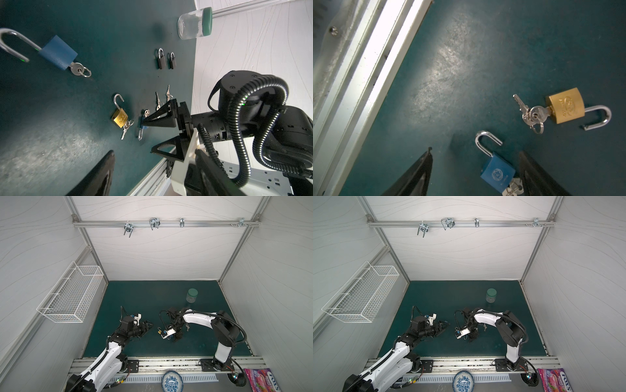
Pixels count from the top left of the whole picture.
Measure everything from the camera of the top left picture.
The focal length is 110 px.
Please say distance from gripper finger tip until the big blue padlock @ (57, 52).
5.3 inches from the fingertips.
